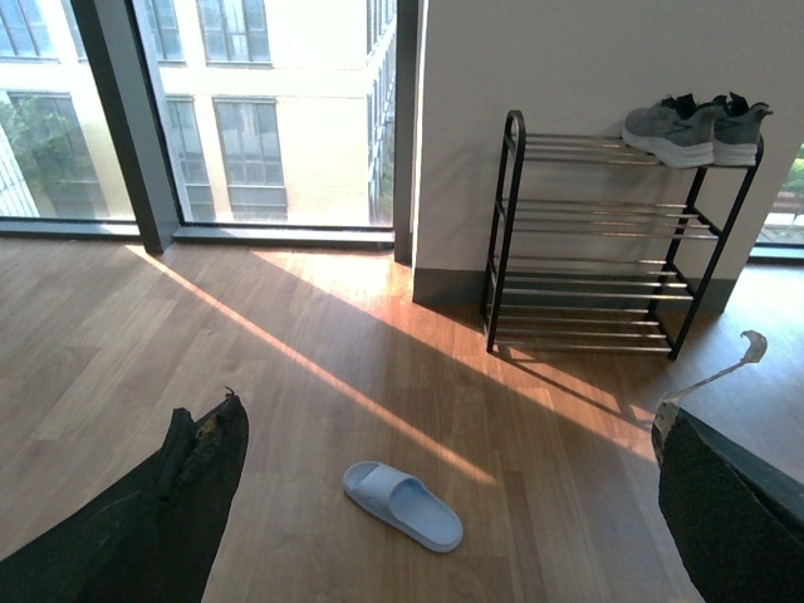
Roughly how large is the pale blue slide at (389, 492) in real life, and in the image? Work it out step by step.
Actual size ≈ 22.4 cm
Edge pixels: (349, 468), (462, 537)
Size in the image = √((462 − 349)² + (537 − 468)²) = 132 px
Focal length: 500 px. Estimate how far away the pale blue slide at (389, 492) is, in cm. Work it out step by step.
Distance from the camera = focal length × actual size ÷ size in the image = 500 × 22.4 ÷ 132 = 84.8 cm
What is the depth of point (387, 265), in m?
1.515
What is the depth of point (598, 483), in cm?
88.2
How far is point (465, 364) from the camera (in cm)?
112.9
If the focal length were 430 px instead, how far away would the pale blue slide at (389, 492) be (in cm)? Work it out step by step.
Distance from the camera = focal length × actual size ÷ size in the image = 430 × 22.4 ÷ 132 = 73.0 cm
